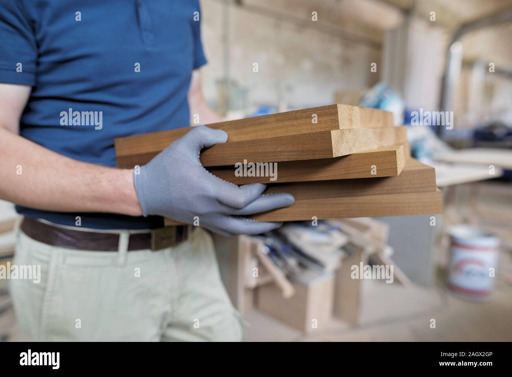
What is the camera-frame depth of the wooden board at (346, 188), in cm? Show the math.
Edges: (268, 186), (435, 174)
Physical size across the line of sight ≈ 30.1 cm
Size in pixels = √((435 − 268)² + (186 − 174)²) = 167 px
Focal length ≈ 340 px
Distance from the camera = focal length × physical size ÷ size in pixels = 340 × 30.1 ÷ 167 = 61.3 cm
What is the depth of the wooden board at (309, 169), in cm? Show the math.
Edges: (216, 176), (409, 154)
Physical size across the line of sight ≈ 32.7 cm
Size in pixels = √((409 − 216)² + (176 − 154)²) = 194 px
Distance from the camera = focal length × physical size ÷ size in pixels = 340 × 32.7 ÷ 194 = 57.3 cm
